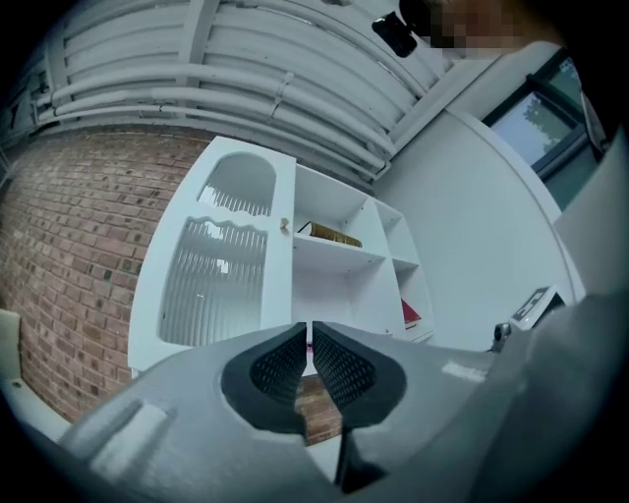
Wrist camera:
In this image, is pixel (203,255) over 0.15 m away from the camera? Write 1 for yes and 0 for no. 1
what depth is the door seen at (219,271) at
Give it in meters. Approximately 0.260 m.
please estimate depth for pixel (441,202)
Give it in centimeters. Its depth is about 85.6 cm.
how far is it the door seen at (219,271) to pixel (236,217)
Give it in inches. I'd say 5.0 in.
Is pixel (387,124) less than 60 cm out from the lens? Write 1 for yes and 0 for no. 0
